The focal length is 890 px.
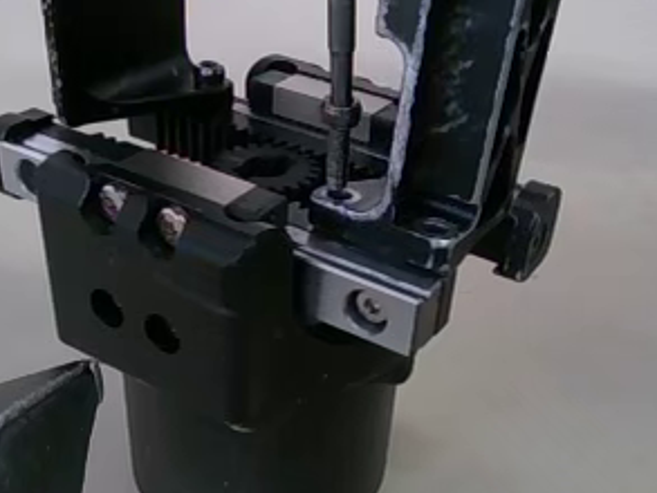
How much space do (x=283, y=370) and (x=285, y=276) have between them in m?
0.01

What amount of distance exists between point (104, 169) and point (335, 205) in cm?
3.1

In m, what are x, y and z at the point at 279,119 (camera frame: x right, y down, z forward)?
(-0.008, -0.021, 0.148)

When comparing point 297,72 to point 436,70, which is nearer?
point 436,70

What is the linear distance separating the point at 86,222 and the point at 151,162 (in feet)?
0.04

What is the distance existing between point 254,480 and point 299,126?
0.06 metres

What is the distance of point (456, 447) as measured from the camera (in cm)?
17.1

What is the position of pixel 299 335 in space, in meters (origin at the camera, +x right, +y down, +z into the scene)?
(-0.004, 0.012, 0.115)

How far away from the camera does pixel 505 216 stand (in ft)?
0.40

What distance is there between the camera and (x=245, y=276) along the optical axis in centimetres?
10.5

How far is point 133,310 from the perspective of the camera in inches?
4.54

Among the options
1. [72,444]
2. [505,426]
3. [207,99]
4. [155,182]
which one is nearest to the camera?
[72,444]

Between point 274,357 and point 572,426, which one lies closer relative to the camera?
point 274,357

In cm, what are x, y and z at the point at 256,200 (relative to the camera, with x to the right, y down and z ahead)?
(-0.9, -0.6, 11.1)

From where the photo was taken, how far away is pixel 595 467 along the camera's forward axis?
0.17 meters

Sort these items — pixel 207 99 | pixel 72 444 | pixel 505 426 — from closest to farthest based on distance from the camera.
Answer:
pixel 72 444 < pixel 207 99 < pixel 505 426

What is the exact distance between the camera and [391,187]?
10.7 centimetres

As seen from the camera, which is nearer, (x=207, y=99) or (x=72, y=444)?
(x=72, y=444)

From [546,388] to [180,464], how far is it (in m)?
0.09

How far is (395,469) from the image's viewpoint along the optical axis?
166 millimetres

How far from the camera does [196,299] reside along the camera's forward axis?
108mm

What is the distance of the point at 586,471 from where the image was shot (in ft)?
0.55

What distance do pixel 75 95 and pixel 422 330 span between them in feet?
0.21
